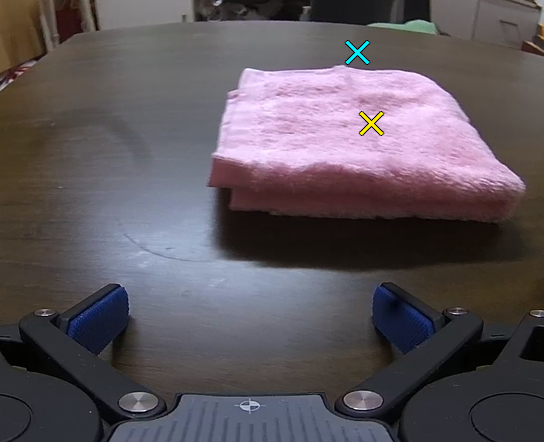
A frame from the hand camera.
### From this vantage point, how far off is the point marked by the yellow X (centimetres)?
Measured from the camera, the point marked by the yellow X is 22.5 centimetres away.

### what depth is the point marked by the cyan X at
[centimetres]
The camera is separated from the point marked by the cyan X by 43.1 centimetres.

